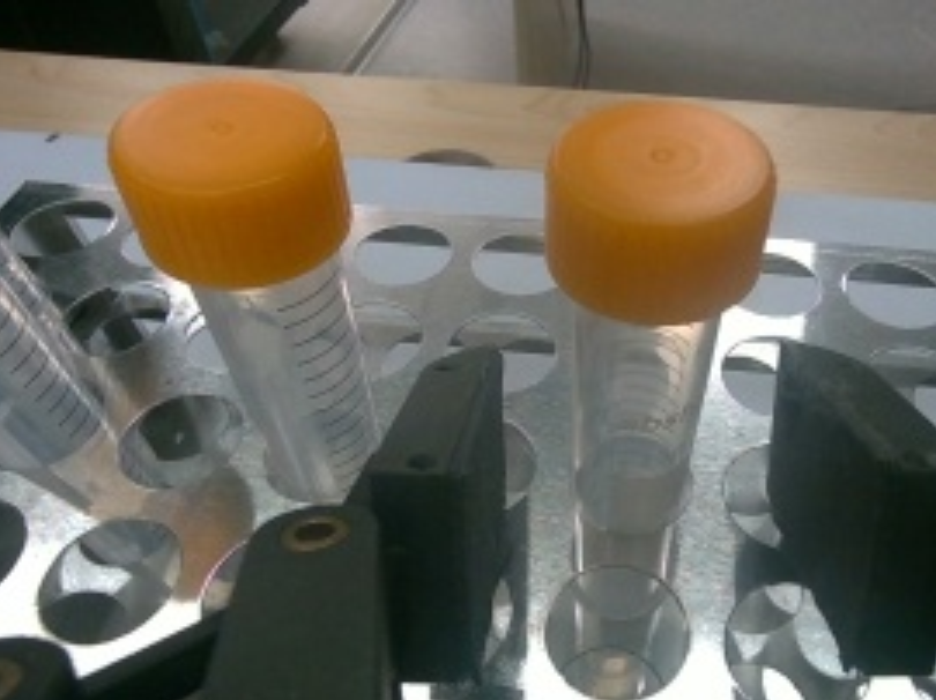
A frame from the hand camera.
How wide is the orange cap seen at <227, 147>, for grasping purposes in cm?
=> I'd say 1.9 centimetres.
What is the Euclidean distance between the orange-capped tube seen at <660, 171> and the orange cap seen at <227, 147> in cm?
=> It comes to 4.0 centimetres.
